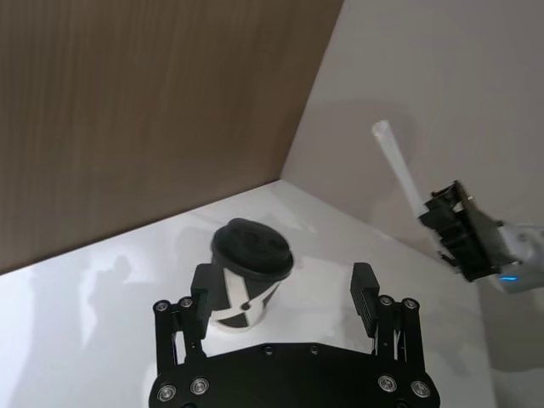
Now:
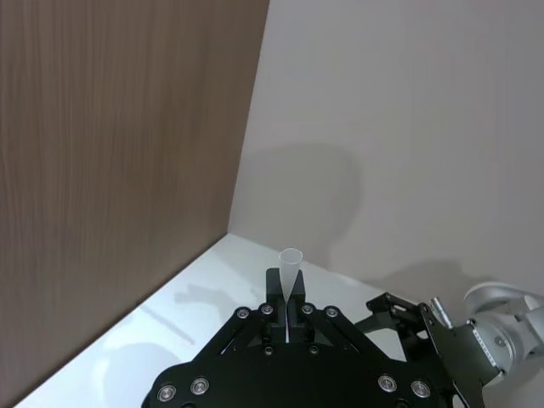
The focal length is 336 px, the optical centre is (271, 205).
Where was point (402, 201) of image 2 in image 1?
[450, 166]
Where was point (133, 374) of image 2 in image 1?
[196, 246]
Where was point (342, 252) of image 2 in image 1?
[383, 210]
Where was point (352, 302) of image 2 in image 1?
[385, 253]
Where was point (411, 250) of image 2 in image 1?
hidden
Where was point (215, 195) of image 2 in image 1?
[277, 135]
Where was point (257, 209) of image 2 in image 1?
[311, 160]
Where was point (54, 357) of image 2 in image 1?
[140, 216]
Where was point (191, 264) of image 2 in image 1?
[246, 192]
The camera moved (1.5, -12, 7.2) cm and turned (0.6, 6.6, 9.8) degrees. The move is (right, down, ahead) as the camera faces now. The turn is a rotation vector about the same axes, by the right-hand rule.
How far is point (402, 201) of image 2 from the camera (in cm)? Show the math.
Same point in image 1: (450, 166)
Lens distortion: small
Without the rotation = (450, 166) rotated by (-0.6, -6.6, -9.8) degrees = (395, 146)
Disparity in y = 146 - 201 = -55 px
Pixels from centre = 146 - 205 = -59 px
Depth = (focal length * move down - pixels from centre * move ahead) / disparity = (336 * (-12) - (-59) * 7.2) / (-55) = (-4032 - (-424.8)) / (-55) = -3607.2 / (-55) = 65.6 cm
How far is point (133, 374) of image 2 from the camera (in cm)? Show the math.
Same point in image 1: (196, 246)
Lens distortion: small
Without the rotation = (196, 246) rotated by (-0.6, -6.6, -9.8) degrees = (163, 267)
Disparity in y = 267 - 374 = -107 px
Pixels from centre = 267 - 205 = 62 px
Depth = (focal length * move down - pixels from centre * move ahead) / disparity = (336 * (-12) - 62 * 7.2) / (-107) = (-4032 - 446.4) / (-107) = -4478.4 / (-107) = 41.9 cm
